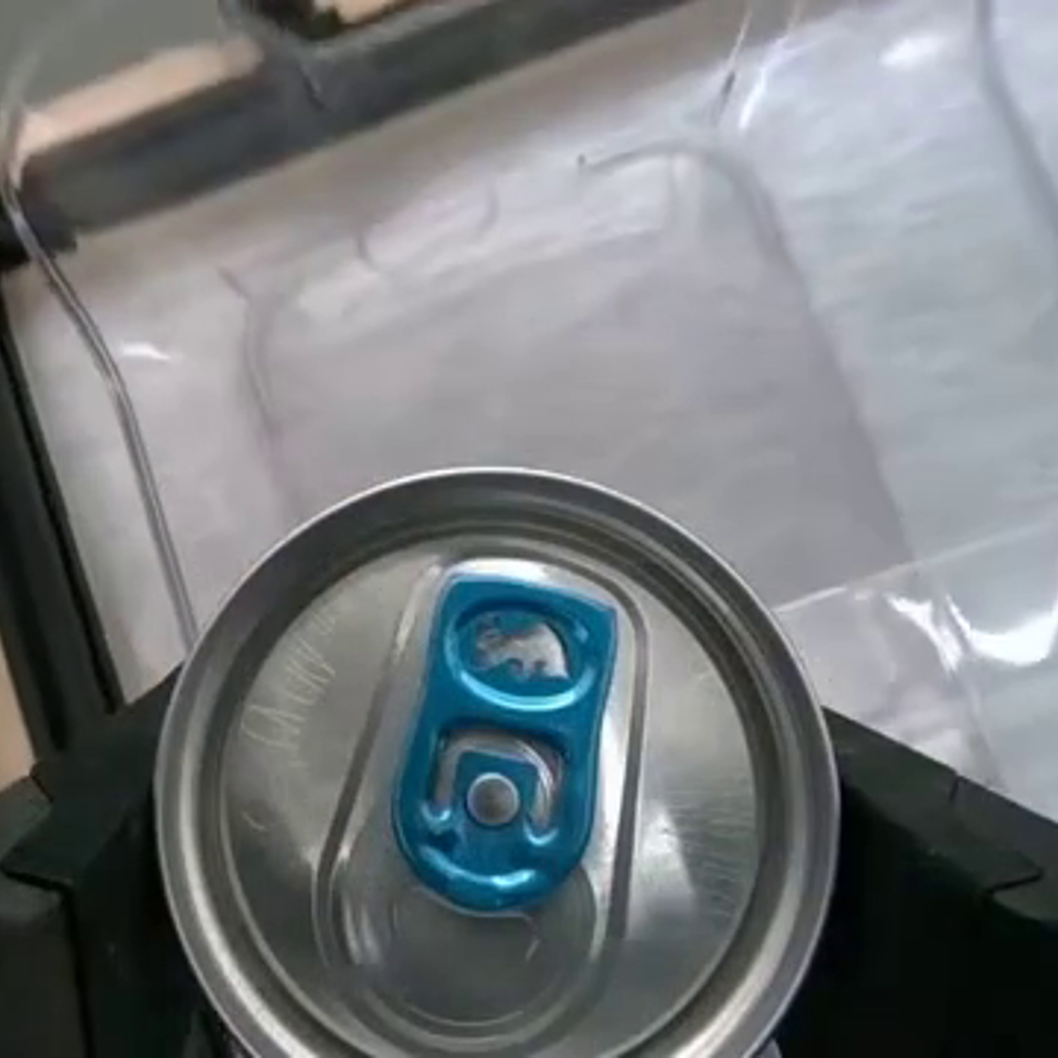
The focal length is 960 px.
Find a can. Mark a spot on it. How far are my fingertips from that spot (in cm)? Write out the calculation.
Where the fingertips would meet: pixel (476, 704), depth ≈ 11.0 cm
Can: pixel (495, 783), depth ≈ 7.2 cm
Forward = object depth - fingertip depth = 7.2 - 11.0 = -3.8 cm
Right of the fingertips ≈ -0.2 cm
Down from the fingertips ≈ 0.0 cm
Distance = sqrt(forward^2 + right^2 + down^2) = sqrt((-3.8)^2 + (-0.2)^2 + 0.0^2) = 3.8 cm
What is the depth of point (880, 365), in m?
0.244
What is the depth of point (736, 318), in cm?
24.9
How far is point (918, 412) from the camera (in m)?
0.241
